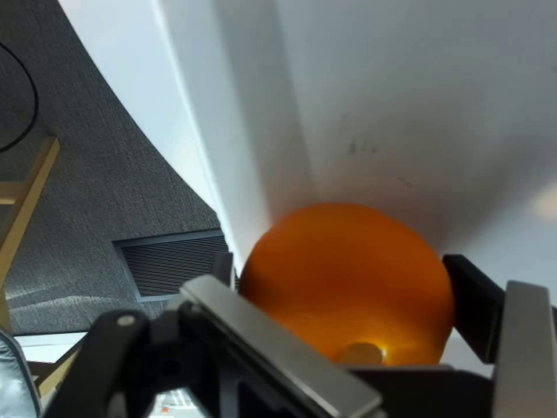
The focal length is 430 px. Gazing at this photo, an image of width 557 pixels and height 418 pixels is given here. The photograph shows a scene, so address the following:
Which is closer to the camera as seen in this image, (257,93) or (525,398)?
(525,398)

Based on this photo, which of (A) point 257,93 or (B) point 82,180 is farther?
(B) point 82,180

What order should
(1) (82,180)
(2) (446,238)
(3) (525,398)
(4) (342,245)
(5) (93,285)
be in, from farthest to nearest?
(5) (93,285) → (1) (82,180) → (2) (446,238) → (4) (342,245) → (3) (525,398)

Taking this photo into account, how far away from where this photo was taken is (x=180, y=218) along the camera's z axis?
1.272 meters

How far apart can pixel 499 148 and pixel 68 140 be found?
4.101 ft

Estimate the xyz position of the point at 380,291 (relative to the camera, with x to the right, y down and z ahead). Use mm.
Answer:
(30, 25, 129)

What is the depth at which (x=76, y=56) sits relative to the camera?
1066 millimetres

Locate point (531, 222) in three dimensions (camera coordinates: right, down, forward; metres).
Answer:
(0.094, 0.005, 0.163)

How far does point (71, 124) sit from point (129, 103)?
0.976 m

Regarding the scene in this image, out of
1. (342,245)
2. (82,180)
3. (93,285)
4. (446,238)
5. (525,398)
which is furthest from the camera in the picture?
(93,285)

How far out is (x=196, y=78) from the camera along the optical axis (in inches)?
5.86

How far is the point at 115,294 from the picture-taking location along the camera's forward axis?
1.459m

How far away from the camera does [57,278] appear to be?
57.59 inches

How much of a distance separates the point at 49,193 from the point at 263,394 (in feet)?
4.586

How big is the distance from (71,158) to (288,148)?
4.035 feet

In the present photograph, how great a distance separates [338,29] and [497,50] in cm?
5.1

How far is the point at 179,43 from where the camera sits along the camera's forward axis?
14.4cm

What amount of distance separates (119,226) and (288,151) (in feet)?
4.142

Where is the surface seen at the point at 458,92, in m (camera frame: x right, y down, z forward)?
(0.060, -0.039, 0.146)

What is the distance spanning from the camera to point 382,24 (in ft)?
0.459

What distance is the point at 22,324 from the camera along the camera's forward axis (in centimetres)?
159.8

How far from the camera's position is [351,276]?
130mm

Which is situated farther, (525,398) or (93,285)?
(93,285)
